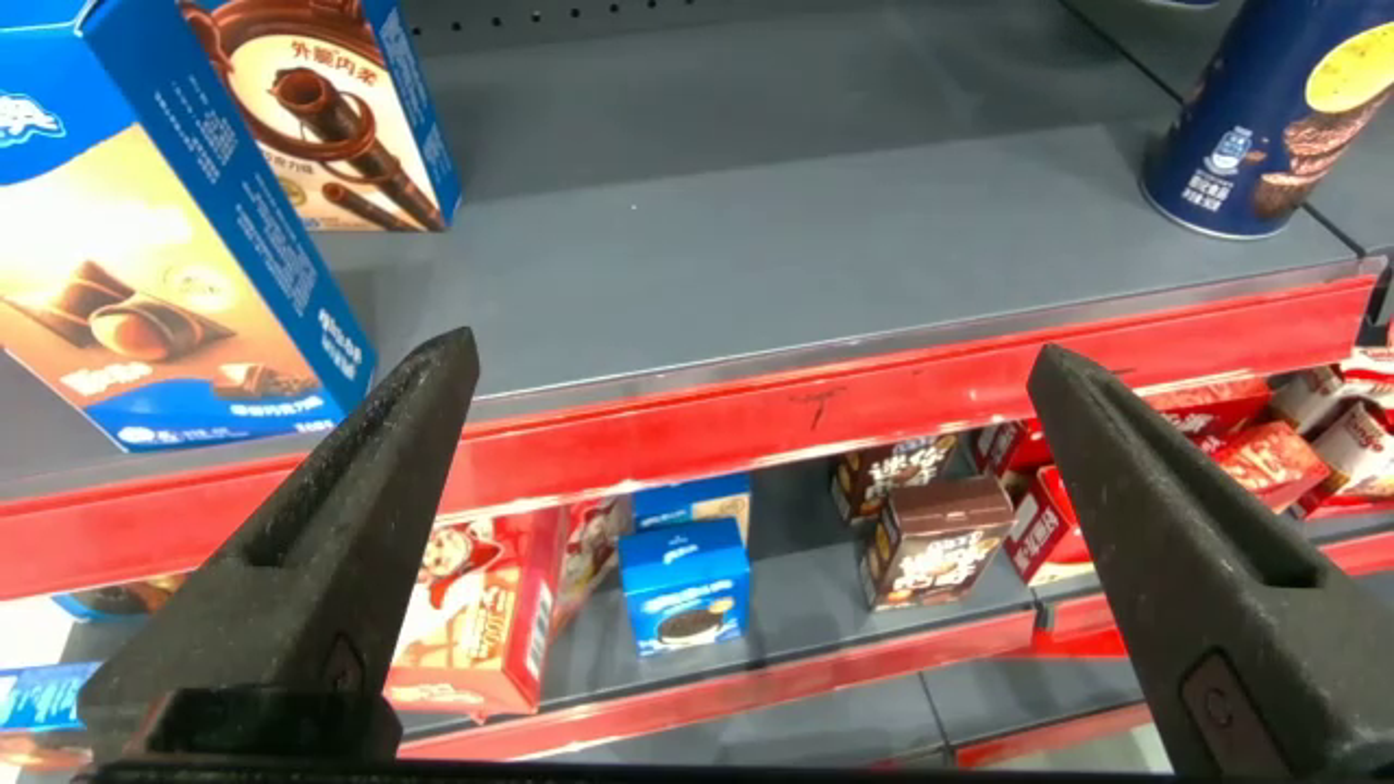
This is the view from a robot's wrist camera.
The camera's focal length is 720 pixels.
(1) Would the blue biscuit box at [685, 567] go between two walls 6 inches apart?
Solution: Yes
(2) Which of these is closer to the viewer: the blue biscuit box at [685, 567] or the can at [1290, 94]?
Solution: The can
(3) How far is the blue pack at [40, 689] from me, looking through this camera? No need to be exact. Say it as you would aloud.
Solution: Twenty-one inches
